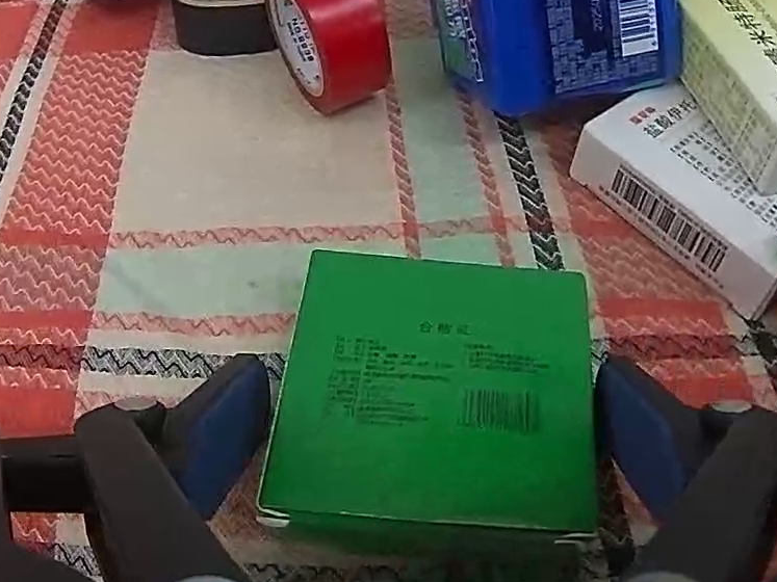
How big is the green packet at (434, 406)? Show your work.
Real size: about 5.6 cm
Edges: (280, 393), (592, 421)
Size in the image = sqrt((592 - 280)^2 + (421 - 393)^2) = 313 px
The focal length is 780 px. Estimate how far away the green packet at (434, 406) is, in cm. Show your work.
Depth = focal length * real size / size in the image = 780 * 5.6 / 313 = 14.0 cm
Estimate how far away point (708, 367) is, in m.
0.171
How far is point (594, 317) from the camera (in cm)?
17.9
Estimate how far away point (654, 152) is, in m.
0.195
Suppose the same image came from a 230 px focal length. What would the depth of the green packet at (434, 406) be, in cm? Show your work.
Depth = focal length * real size / size in the image = 230 * 5.6 / 313 = 4.1 cm
